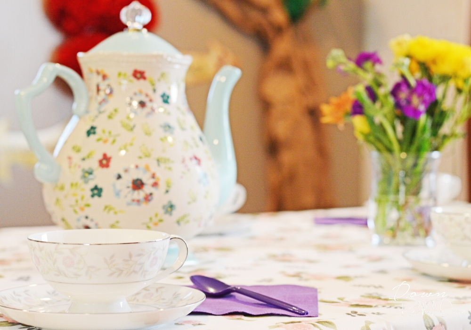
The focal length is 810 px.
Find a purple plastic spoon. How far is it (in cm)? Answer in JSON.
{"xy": [225, 290], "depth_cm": 63.9}
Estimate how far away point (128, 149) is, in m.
0.770
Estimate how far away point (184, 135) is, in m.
0.807
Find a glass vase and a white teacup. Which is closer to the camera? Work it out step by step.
Glass vase: pixel (402, 196), depth ≈ 98.0 cm
White teacup: pixel (102, 264), depth ≈ 54.4 cm
Compare the depths: 54.4 < 98.0
Closer: white teacup
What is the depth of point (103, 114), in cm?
79.8
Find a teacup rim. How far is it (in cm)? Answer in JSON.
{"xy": [97, 243], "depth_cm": 54.0}
